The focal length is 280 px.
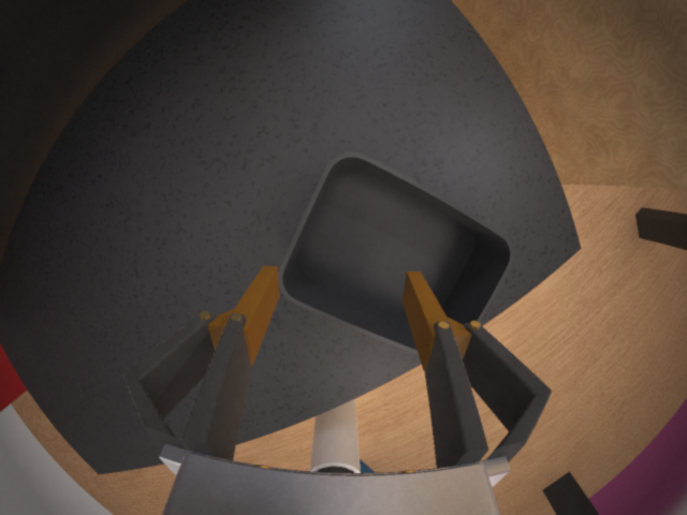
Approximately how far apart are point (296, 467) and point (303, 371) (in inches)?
51.07

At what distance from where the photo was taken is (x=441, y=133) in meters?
0.297

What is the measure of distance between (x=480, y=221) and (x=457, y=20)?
11.09 inches

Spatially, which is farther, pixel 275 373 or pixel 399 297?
pixel 275 373

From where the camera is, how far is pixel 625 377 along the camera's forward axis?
117.4 centimetres

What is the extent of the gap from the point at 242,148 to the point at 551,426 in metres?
2.052

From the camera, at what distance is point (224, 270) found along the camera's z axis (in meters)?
0.330

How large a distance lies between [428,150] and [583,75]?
0.413 meters

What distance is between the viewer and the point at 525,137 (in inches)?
11.64

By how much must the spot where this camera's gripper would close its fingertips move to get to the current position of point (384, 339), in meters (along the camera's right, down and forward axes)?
(0.040, 0.062, 0.092)

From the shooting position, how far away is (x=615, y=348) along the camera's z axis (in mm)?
1106

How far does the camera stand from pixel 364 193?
1.015 feet

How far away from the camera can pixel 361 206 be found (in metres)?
0.312

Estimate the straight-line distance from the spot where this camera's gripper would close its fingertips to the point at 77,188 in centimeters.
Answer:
45.7

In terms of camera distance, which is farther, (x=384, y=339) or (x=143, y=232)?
(x=143, y=232)

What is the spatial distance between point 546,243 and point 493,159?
143mm

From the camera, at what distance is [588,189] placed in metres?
0.912

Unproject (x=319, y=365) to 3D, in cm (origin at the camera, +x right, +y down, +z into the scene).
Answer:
(-3.2, 14.4, 35.9)

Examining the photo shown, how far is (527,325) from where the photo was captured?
3.418ft

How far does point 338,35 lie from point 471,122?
0.633 feet

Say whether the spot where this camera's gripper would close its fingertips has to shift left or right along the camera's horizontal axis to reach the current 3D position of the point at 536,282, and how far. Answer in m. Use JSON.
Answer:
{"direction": "right", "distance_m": 0.275}

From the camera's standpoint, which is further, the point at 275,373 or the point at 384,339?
the point at 275,373

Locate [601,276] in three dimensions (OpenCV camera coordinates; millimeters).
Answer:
(1287, 94, 1001)

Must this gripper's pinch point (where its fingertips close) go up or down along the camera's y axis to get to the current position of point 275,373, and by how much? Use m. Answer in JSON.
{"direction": "down", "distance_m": 0.145}

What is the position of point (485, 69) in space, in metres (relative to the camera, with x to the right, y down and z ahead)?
(0.183, -0.242, 0.277)
